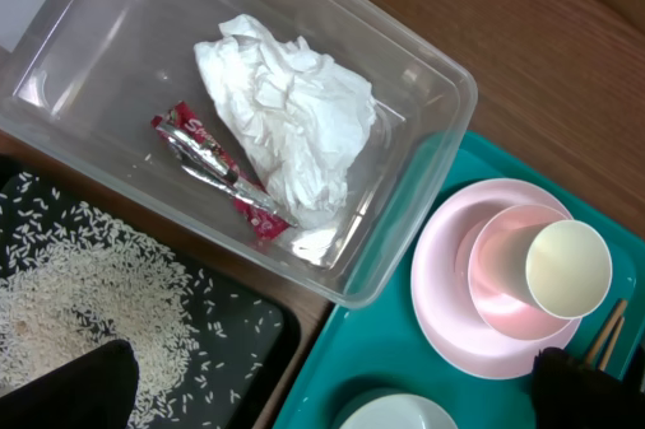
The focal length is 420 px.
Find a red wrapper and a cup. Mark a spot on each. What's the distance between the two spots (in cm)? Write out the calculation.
Red wrapper: at (268, 224), depth ≈ 34.3 cm
Cup: at (546, 262), depth ≈ 32.5 cm
Offset across the image ≈ 22.4 cm
Depth offset = 34.3 - 32.5 = 1.8 cm
Distance = √(offset across the image² + depth offset²) = √(22.4² + 1.8²) = 22.5 cm
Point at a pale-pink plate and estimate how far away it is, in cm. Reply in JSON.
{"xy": [490, 355], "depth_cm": 39.5}
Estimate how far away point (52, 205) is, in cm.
32.4
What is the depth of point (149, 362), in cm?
33.9
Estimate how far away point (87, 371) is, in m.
0.076
